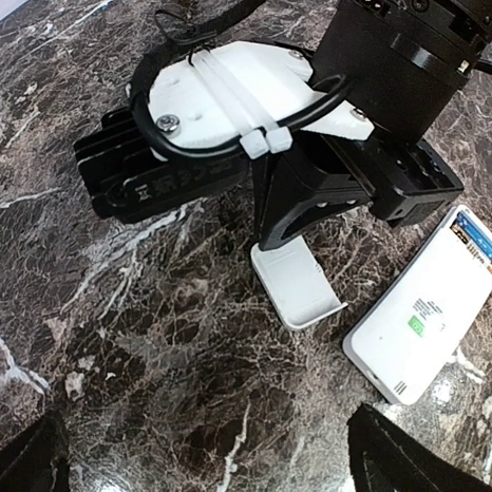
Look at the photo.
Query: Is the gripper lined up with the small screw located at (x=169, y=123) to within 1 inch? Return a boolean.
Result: False
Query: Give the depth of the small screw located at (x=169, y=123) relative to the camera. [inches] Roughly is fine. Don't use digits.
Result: Four inches
